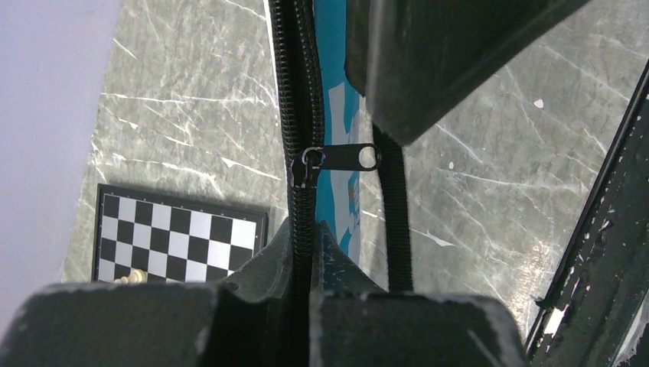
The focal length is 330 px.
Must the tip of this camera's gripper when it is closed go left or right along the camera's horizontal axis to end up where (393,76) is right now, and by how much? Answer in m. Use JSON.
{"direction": "right", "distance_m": 0.020}

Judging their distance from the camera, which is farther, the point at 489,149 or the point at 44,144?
the point at 44,144

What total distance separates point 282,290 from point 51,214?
0.662 meters

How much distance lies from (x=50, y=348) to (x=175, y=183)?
0.517 metres

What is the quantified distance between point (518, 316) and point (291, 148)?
365mm

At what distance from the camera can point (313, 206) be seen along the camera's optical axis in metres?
0.103

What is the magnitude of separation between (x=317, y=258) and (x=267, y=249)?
0.017m

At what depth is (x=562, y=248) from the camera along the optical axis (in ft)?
1.103

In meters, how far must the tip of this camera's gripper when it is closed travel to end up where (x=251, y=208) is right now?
0.325

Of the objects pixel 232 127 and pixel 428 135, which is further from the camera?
pixel 232 127

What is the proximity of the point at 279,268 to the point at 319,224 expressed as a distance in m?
0.044

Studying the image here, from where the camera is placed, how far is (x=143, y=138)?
52.6cm

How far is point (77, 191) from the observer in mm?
580

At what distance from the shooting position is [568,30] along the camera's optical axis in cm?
33.1

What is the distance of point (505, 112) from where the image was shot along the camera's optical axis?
13.84 inches

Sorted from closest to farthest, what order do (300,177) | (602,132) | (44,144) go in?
(300,177) < (602,132) < (44,144)

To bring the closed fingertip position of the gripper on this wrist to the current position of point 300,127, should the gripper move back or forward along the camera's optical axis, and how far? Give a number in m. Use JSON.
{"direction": "back", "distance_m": 0.048}

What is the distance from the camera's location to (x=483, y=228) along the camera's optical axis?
0.362 m

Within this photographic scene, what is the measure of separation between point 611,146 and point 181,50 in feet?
1.814

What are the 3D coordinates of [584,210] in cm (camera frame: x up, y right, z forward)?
(-2.5, 26.3, 32.9)

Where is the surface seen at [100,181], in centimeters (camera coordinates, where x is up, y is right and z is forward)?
(0.7, -38.3, 56.2)

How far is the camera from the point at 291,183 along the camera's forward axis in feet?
0.332

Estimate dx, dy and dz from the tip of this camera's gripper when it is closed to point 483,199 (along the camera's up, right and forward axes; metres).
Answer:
(0.003, 0.181, 0.212)

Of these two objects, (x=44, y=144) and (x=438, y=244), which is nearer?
(x=438, y=244)

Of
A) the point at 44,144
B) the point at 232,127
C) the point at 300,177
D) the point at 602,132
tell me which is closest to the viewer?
the point at 300,177

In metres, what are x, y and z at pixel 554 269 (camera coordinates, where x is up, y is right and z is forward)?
(-0.087, 0.239, 0.339)

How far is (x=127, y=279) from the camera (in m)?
0.512
